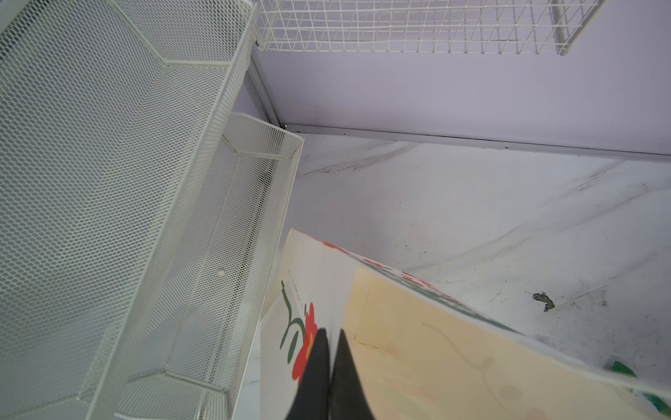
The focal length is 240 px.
Out of pixel (600,153) and pixel (510,87), the one further from the camera is pixel (600,153).
In this image, the depth of pixel (437,271) is roughly 0.447 m.
Looking through the camera, pixel (607,344) is about 0.386 m away.
Of pixel (503,121) and pixel (547,302), the one with the larger depth is pixel (503,121).
From where the picture was taken, pixel (609,172) is about 0.472 m away.
The actual distance between pixel (600,153) and pixel (510,87) is close to 0.256 m.
